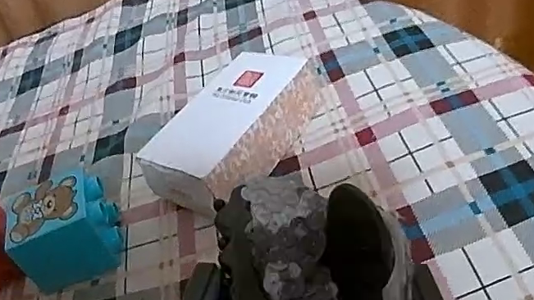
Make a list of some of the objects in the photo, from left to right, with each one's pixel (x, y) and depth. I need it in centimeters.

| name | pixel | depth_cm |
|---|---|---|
| blue toy block | [61, 232] | 17.0 |
| white cardboard box | [253, 113] | 20.0 |

